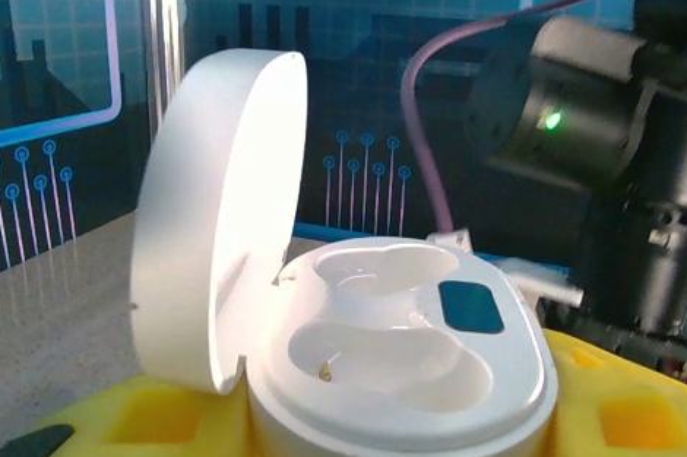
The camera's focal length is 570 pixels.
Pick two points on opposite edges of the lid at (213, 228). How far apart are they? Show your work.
True size ≈ 4.5 cm
Endpoints: (188, 385), (242, 51)
Size in pixels = √((242 - 188)² + (385 - 51)²) = 338 px
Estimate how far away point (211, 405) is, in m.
0.07
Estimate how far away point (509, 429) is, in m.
0.07
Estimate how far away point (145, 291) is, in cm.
6.5
